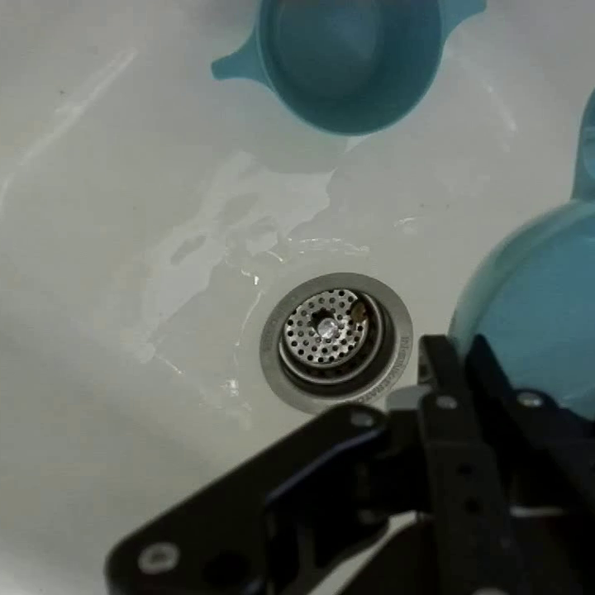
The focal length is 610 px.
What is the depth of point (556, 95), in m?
0.39
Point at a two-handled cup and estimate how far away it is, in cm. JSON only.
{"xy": [349, 62], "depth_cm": 36.0}
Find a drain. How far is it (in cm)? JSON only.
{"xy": [332, 334], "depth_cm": 43.7}
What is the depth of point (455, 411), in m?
0.12
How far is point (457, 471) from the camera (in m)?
0.10
